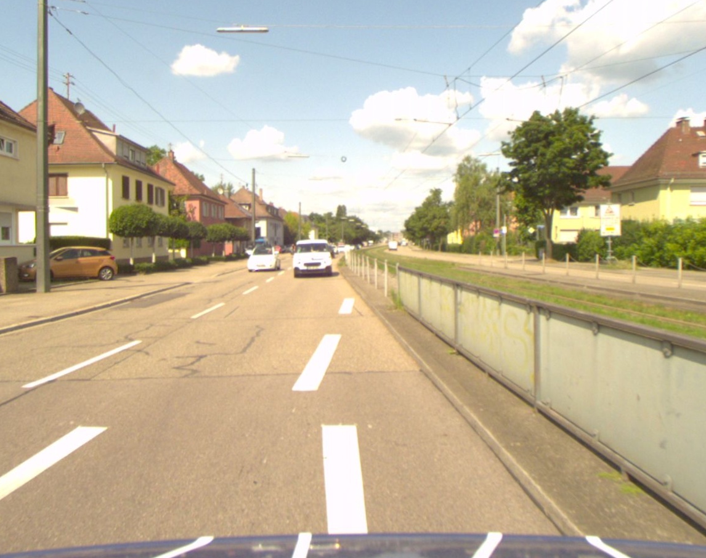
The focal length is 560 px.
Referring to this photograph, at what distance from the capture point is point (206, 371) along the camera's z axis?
7.49m

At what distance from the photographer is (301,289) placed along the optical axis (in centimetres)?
2005

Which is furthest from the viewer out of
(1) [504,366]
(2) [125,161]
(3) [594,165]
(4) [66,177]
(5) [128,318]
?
(3) [594,165]

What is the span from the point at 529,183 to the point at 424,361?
39889mm

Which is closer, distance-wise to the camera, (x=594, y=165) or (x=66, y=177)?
(x=66, y=177)

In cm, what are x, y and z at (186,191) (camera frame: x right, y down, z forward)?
(-1724, -896, 5544)

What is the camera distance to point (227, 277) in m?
29.5

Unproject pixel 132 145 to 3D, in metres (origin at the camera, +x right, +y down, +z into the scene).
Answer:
(-15.86, -9.55, 38.31)

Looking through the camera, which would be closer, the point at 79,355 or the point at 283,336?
the point at 79,355

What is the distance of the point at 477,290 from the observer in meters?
22.4

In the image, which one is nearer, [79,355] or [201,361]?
[201,361]

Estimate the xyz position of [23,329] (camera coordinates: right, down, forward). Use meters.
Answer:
(-6.94, 1.05, 11.23)

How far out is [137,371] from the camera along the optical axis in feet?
25.0

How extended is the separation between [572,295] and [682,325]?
725 cm

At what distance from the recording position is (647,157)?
50.0 metres

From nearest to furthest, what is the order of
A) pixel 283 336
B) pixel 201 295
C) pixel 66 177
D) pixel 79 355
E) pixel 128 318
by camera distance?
pixel 79 355 < pixel 283 336 < pixel 128 318 < pixel 201 295 < pixel 66 177

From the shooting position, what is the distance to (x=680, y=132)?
4847cm

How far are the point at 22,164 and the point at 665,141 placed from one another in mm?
48062

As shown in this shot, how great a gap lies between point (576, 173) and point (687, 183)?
801 centimetres

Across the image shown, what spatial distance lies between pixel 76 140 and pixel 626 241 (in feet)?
120

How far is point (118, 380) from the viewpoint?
7070 millimetres

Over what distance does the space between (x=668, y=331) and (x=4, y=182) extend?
23.3 m

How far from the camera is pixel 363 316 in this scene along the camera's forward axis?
13518mm
